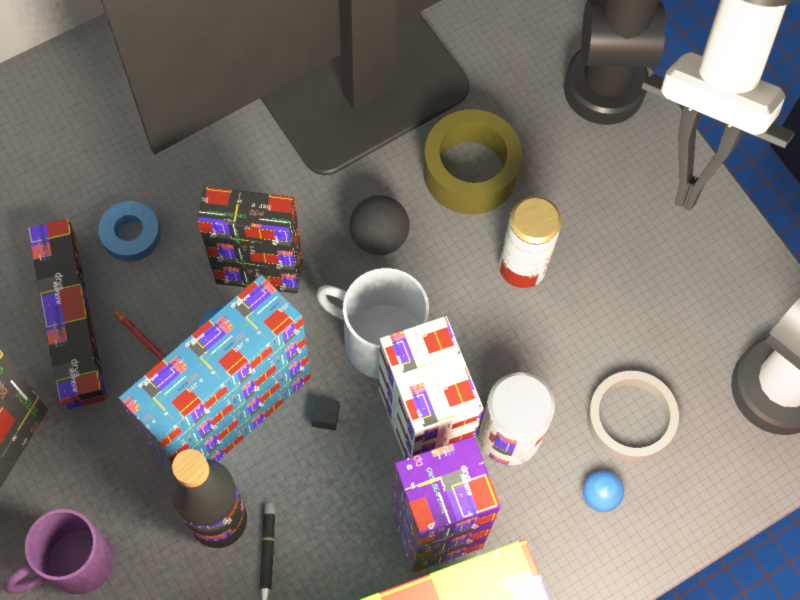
Is the mug near 376,312 out past 71 cm from the camera?
A) No B) Yes
Answer:
B)
What's the camera depth reading for the can near 529,241?
A) 213 cm B) 134 cm
Answer:
B)
Please report the distance between the lens and the spot at 599,277.
A) 147 cm B) 316 cm
Answer:
A)
Is it more than 300 cm from the camera to the box near 222,377?
A) No B) Yes
Answer:
A)
So how much further back is the spot at 307,156 than the spot at 18,384, then?
A) 21 cm B) 36 cm
Answer:
A)
Estimate the camera's range to the spot at 231,90.
A) 237 cm B) 138 cm
Answer:
B)
I'd like the distance from the camera to the spot at 780,370.
A) 625 cm B) 1358 cm C) 288 cm D) 133 cm
Answer:
D)
